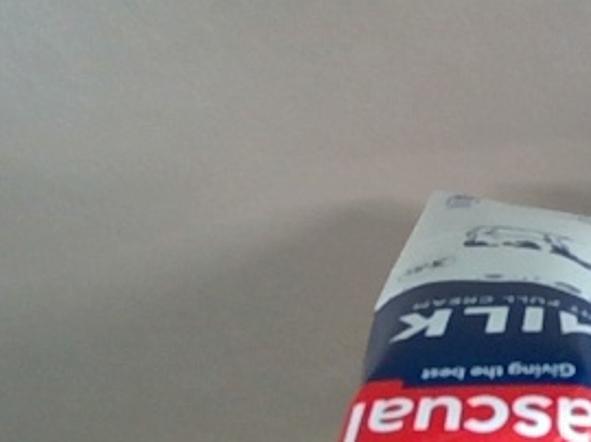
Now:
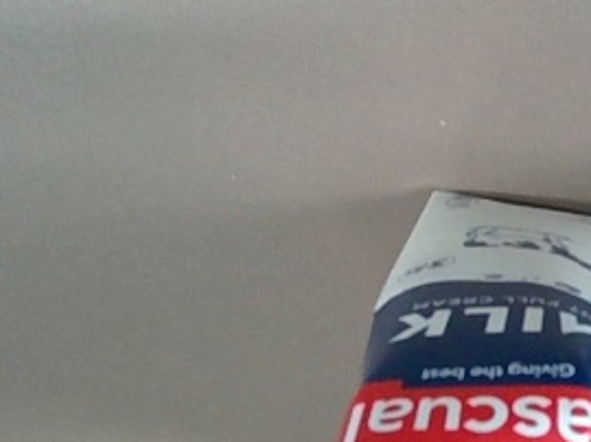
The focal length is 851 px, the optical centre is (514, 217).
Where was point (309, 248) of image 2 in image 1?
[336, 325]
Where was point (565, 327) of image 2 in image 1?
moved
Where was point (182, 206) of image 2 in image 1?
[222, 307]
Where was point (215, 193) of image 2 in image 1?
[249, 291]
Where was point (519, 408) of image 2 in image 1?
moved
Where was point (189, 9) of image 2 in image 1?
[212, 140]
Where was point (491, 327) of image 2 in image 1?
moved
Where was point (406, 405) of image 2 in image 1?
moved
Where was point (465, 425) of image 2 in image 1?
moved
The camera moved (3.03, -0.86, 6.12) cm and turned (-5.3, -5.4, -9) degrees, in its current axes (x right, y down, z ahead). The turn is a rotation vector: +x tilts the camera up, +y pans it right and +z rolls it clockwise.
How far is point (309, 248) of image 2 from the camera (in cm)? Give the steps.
In image 1: (336, 325)
Lens distortion: small
With the camera's turn undone = (336, 325) rotated by (5.3, 5.4, 9) degrees = (411, 223)
Parallax in x = 411 - 309 = 102 px
Pixels from centre = 411 - 514 = -103 px
Depth = (focal length * move right - pixels from centre * move ahead) / parallax = (851 * 3.03 - (-103) * 6.12) / 102 = (2578.53 - (-630.36)) / 102 = 3208.89 / 102 = 31.5 cm
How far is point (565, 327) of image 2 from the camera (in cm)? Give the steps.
In image 1: it moved, so can't triangulate
Depth: about 17.5 cm
